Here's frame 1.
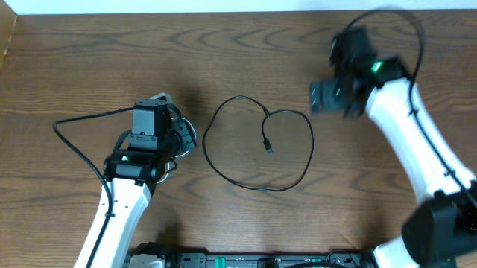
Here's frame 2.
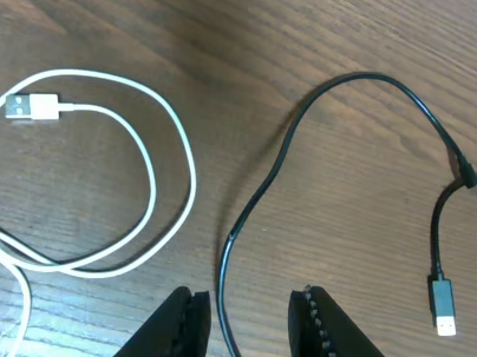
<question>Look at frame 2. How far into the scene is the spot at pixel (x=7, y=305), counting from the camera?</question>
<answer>Roughly 8.1 in.</answer>
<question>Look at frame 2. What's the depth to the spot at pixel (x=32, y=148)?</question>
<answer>Roughly 8.5 in.</answer>
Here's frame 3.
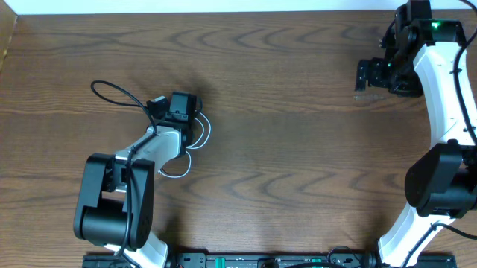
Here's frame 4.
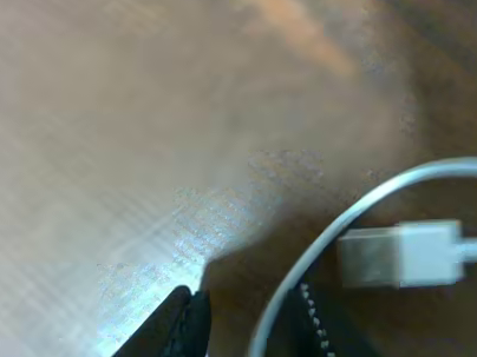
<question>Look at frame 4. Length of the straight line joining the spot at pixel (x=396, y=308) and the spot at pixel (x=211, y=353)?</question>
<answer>Roughly 1.9 in.</answer>
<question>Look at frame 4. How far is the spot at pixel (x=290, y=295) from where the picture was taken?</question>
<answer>Roughly 3.8 in.</answer>
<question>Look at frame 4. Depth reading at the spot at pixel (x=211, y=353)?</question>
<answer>Roughly 4.0 in.</answer>
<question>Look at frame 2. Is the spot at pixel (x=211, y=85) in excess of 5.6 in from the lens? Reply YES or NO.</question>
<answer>YES.</answer>
